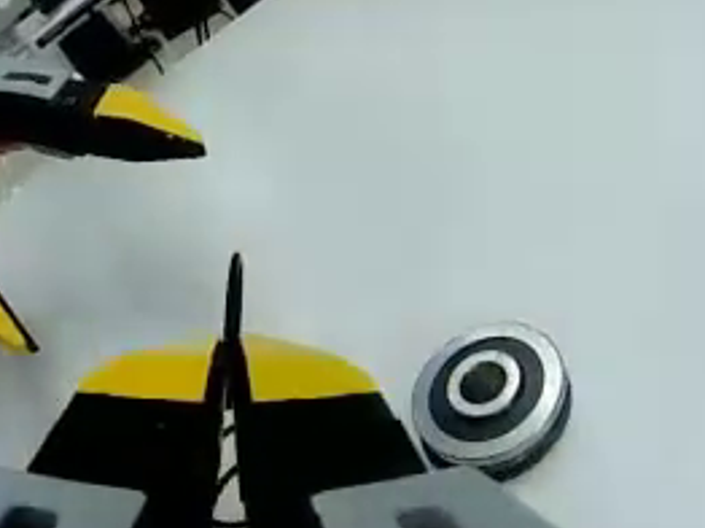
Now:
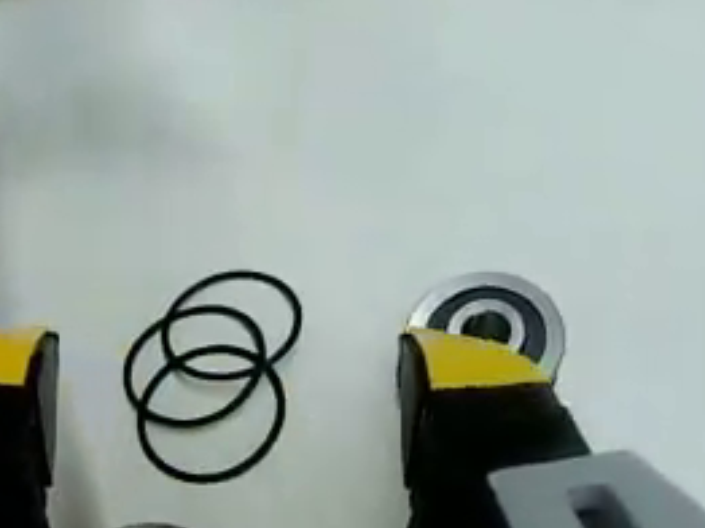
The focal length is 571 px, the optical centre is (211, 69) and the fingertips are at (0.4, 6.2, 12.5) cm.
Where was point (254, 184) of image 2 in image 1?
[278, 301]
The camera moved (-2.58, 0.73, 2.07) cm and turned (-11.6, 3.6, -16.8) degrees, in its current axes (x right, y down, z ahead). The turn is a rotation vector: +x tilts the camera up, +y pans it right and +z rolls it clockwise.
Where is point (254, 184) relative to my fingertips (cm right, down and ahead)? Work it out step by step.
Match in image 1: (278, 301)
Lens distortion: large, but it mostly cancels out here
Without the rotation = (278, 301) rotated by (11.6, -3.6, 16.8) degrees = (190, 180)
Disparity in x = 190 - 254 = -64 px
Pixels from centre = 190 - 211 = -21 px
Depth = (focal length * move right - pixels from centre * move ahead) / disparity = (571 * (-2.58) - (-21) * 2.07) / (-64) = (-1473.18 - (-43.47)) / (-64) = -1429.71 / (-64) = 22.3 cm
Right of the camera = (x - centre x) * depth / focal length = (254 - 211) * 22.3 / 571 = 1.7 cm
Down from the camera = (y - centre y) * depth / focal length = (184 - 69) * 22.3 / 571 = 4.5 cm
From the fingertips = (right, down, depth) - fingertips = (1.7, 4.5, 22.3) - (0.4, 6.2, 12.5) = (1.3, -1.7, 9.8) cm
Between the fingers? no
